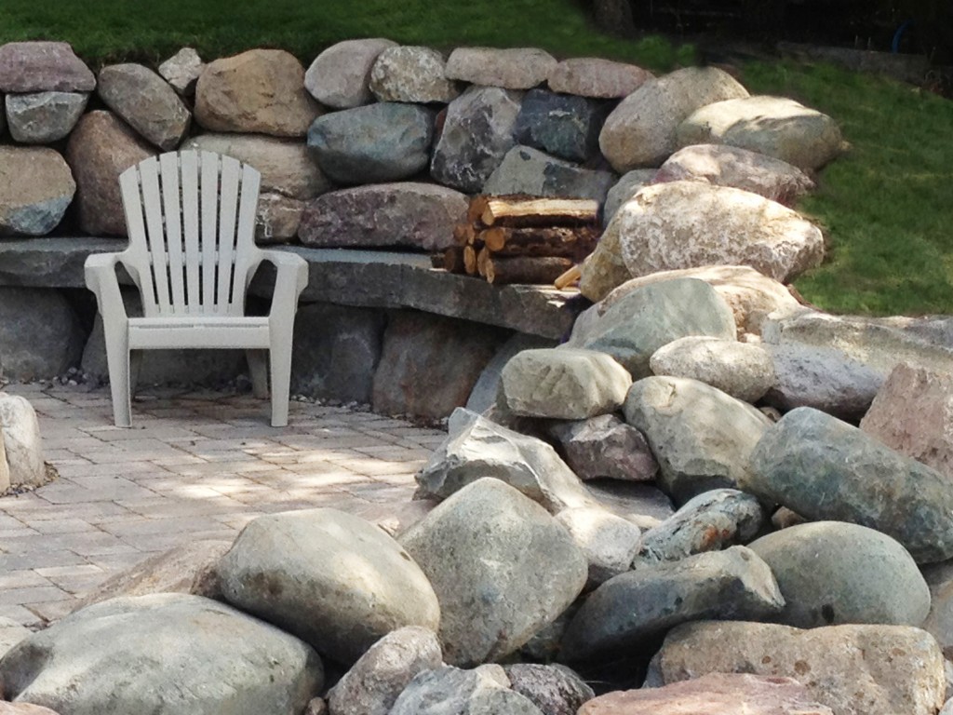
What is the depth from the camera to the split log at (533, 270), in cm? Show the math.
Edge pixels: (484, 267), (571, 267)
Physical size across the line of sight ≈ 34.3 cm
Size in the image = 571 - 484 = 87 px
Focal length ≈ 1660 px
Distance = focal length · physical size / size in the image = 1660 · 34.3 / 87 = 654.5 cm
